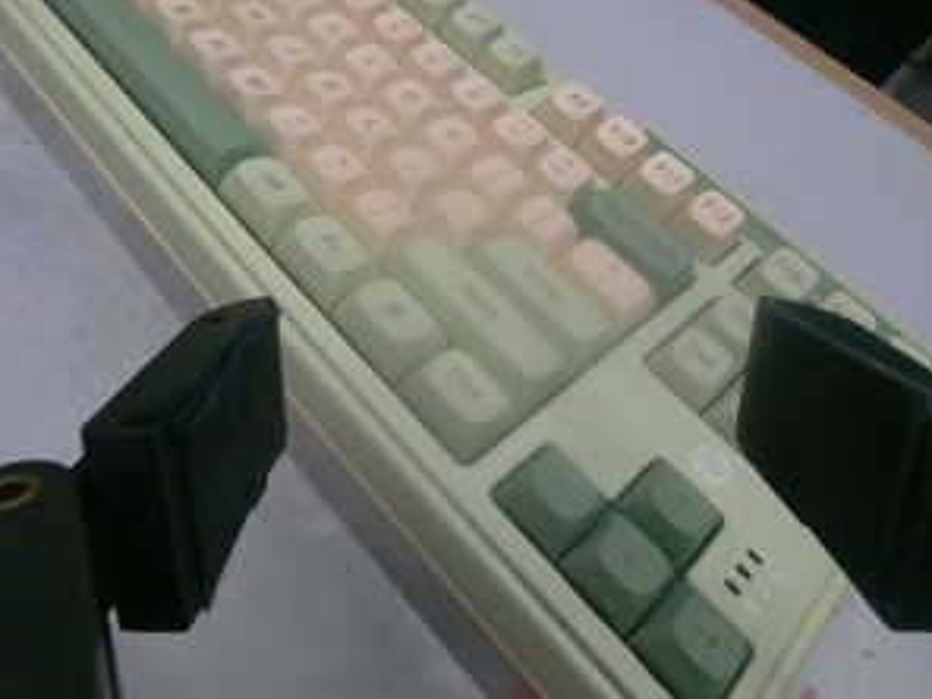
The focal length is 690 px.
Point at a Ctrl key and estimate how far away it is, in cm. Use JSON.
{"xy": [451, 395], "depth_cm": 14.6}
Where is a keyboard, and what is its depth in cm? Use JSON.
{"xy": [511, 266], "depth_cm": 17.3}
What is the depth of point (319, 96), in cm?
19.4
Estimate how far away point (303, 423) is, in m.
0.16
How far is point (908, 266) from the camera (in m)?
0.29
